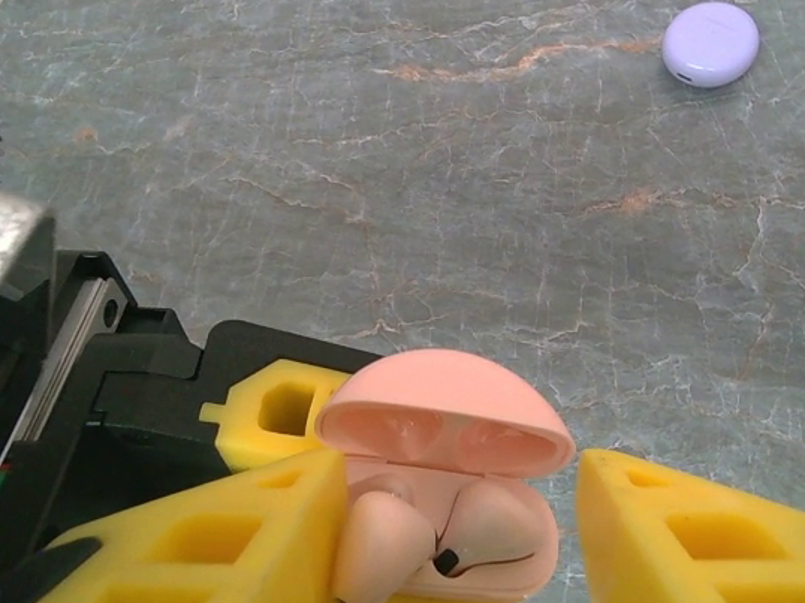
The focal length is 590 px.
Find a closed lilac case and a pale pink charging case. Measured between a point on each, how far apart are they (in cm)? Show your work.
Closed lilac case: at (709, 44), depth ≈ 31.2 cm
Pale pink charging case: at (446, 478), depth ≈ 10.8 cm
Difference across the image ≈ 20.6 cm
Depth difference = 31.2 - 10.8 = 20.4 cm
Distance = √(difference across the image² + depth difference²) = √(20.6² + 20.4²) = 29.0 cm
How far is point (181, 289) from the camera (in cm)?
35.4
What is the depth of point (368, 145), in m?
0.36
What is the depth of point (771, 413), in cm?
26.4
